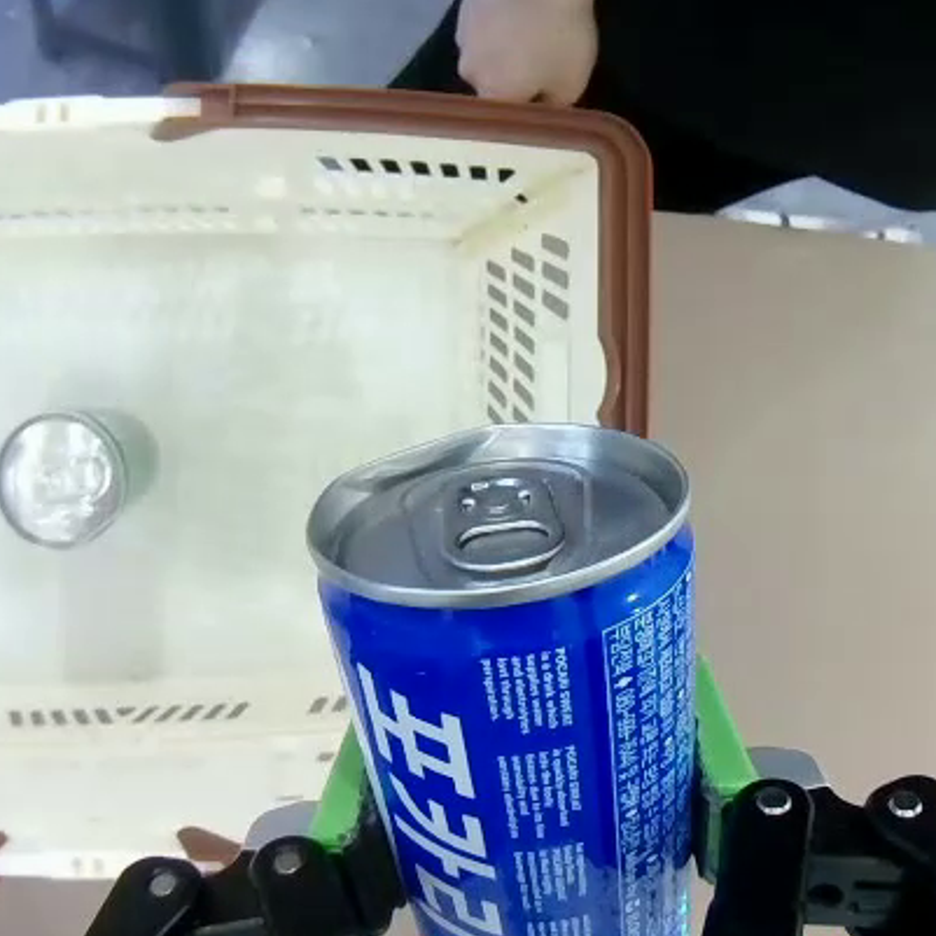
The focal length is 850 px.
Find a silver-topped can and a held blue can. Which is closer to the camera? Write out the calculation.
Silver-topped can: at (61, 479), depth ≈ 28.9 cm
Held blue can: at (526, 713), depth ≈ 9.6 cm
Depths: 9.6 < 28.9
Answer: held blue can
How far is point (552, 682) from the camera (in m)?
0.095
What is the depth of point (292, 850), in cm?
10.2
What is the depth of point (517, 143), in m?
0.265
